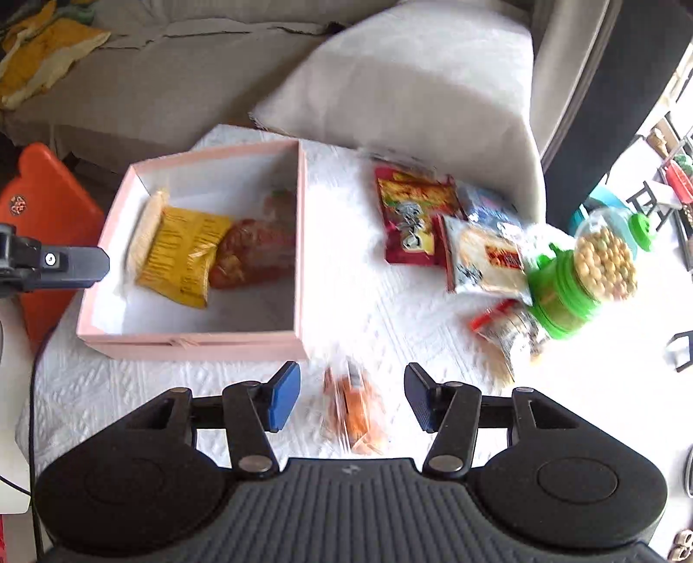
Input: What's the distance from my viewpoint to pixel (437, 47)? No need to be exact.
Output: Somewhere near 29 centimetres.
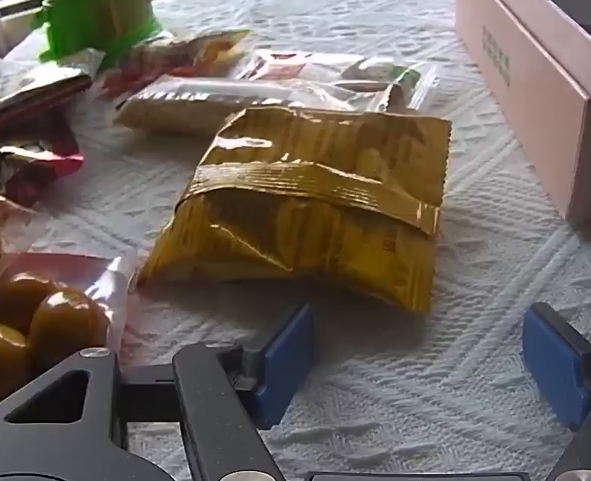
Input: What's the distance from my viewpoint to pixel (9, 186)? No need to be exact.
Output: Somewhere near 23 centimetres.
